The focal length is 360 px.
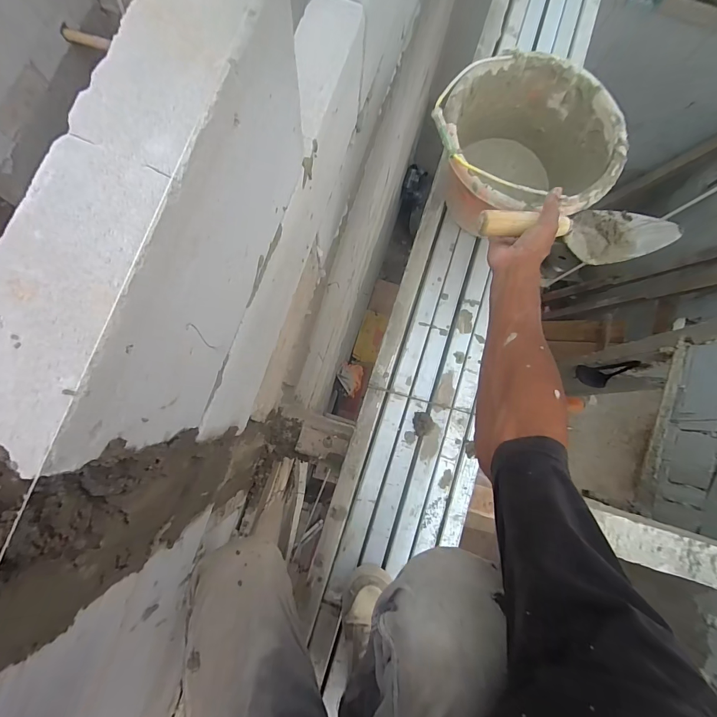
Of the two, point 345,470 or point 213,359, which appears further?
point 345,470

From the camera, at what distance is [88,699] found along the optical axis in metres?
0.331

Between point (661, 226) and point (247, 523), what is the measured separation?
2.970 ft

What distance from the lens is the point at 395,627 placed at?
0.308 metres

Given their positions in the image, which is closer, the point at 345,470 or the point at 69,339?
the point at 69,339

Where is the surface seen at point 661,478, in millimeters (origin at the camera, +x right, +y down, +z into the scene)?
(1616, 639, 1929)

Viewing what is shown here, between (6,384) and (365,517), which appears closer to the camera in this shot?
(6,384)

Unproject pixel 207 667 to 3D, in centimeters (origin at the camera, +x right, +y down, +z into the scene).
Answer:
(-18.7, 38.3, 44.9)

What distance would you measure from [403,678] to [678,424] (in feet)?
7.540

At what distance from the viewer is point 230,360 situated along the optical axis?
1.318ft

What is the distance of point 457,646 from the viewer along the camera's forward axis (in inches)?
10.87

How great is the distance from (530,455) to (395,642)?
197mm

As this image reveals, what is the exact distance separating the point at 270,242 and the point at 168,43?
0.199 metres

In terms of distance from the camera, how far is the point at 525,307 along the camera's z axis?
1.397 ft

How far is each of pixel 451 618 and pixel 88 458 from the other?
283 millimetres

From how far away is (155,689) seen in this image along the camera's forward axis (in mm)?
568

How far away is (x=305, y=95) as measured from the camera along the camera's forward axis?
0.455 m

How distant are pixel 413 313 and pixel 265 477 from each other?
18.19 inches

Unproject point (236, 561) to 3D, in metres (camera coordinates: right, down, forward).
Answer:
(-0.172, 0.287, 0.512)

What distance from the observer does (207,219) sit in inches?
10.18

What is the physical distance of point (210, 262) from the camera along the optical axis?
28.6cm

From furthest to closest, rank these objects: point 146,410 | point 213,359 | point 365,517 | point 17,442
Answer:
1. point 365,517
2. point 213,359
3. point 146,410
4. point 17,442

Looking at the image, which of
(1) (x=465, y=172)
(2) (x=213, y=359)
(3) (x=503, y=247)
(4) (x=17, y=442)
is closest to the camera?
(4) (x=17, y=442)
